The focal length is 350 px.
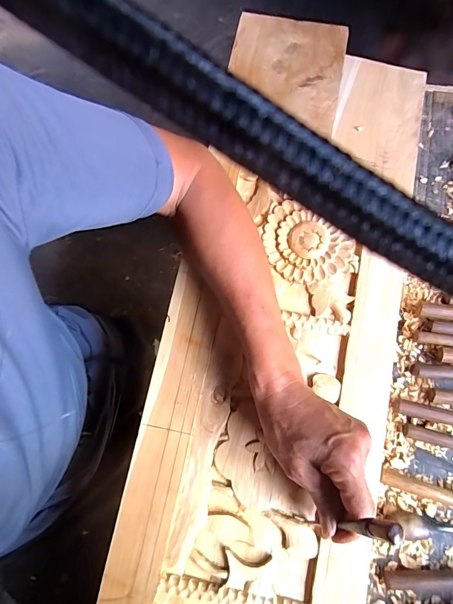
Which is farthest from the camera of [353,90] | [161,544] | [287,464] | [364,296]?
[353,90]

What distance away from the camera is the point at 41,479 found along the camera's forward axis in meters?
0.39

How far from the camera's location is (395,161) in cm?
42.4

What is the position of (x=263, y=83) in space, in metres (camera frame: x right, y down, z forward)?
(0.051, -0.281, 0.478)

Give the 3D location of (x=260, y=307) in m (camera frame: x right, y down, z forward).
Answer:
(0.034, 0.007, 0.329)

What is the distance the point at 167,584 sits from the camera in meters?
0.33

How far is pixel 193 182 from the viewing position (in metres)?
0.34

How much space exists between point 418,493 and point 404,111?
46.0cm

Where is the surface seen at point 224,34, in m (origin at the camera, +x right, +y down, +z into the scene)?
(0.003, -0.851, 1.207)

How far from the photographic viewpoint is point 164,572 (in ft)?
1.09

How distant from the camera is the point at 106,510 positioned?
0.51 meters

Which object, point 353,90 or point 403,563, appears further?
point 353,90

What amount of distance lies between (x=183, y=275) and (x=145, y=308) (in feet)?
1.89

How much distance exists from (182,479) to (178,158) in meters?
0.31

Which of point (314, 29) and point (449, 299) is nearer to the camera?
point (449, 299)

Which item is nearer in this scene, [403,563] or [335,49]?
[403,563]

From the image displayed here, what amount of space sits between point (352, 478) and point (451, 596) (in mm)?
247

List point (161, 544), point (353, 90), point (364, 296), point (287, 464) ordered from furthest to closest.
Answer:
point (353, 90), point (364, 296), point (161, 544), point (287, 464)

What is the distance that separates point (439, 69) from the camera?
0.68 m

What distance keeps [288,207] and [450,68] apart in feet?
1.80

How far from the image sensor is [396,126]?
441 mm

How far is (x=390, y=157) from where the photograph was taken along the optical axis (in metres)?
0.43

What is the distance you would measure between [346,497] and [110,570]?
0.25m
